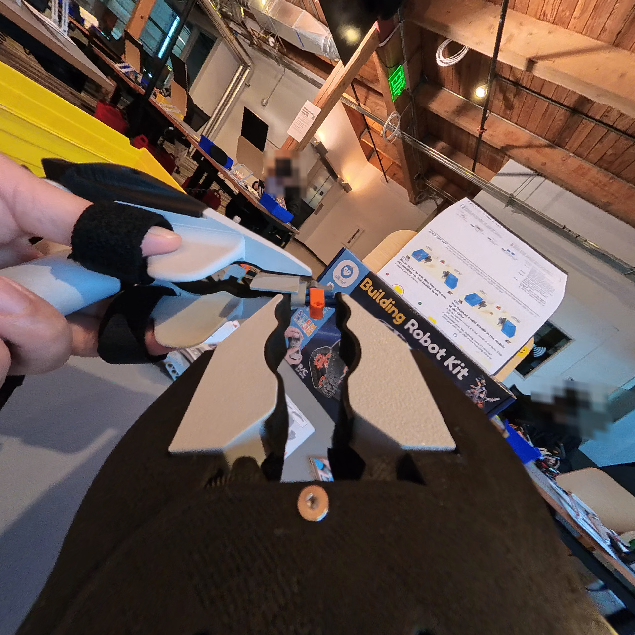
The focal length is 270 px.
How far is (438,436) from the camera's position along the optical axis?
66 millimetres

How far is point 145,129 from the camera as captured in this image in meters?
3.23

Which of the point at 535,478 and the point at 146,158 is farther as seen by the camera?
the point at 535,478

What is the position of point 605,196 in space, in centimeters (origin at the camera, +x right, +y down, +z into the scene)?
(334.0, -140.2, 309.0)

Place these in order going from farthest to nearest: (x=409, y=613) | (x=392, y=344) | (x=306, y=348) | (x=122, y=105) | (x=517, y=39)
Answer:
1. (x=122, y=105)
2. (x=517, y=39)
3. (x=306, y=348)
4. (x=392, y=344)
5. (x=409, y=613)

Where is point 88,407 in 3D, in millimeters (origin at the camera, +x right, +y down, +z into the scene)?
(-186, 73, 217)

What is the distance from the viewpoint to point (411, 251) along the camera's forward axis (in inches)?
21.37

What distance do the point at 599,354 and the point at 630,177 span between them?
7.008ft

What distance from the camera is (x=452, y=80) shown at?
11.818ft

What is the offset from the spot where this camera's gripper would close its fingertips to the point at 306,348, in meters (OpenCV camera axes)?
(-0.018, 0.068, 0.323)

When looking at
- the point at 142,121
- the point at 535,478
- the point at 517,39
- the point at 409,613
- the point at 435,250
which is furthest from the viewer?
the point at 142,121

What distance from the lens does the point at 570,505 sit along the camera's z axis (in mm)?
1332

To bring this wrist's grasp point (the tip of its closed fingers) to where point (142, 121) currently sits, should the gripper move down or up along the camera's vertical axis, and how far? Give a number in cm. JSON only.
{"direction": "up", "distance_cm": 235.3}

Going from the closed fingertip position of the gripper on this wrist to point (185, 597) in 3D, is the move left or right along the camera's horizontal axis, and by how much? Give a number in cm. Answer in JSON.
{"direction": "left", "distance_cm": 1.8}

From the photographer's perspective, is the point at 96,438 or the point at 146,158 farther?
the point at 146,158

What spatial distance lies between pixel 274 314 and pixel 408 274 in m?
0.47

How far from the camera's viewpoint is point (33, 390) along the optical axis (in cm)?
20.0

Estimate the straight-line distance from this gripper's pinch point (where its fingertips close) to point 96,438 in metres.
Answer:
0.20

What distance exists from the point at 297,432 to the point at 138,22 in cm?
742.6

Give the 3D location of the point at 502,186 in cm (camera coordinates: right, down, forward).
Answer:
(282.2, -199.1, 405.6)

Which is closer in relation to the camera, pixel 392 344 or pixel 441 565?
pixel 441 565

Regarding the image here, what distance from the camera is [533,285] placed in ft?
1.68

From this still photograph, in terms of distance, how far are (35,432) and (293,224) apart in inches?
126.39

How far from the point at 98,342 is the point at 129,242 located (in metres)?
0.05

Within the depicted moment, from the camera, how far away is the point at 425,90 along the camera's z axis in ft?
12.93

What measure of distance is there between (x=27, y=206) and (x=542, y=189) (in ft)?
17.46

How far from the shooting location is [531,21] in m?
2.38
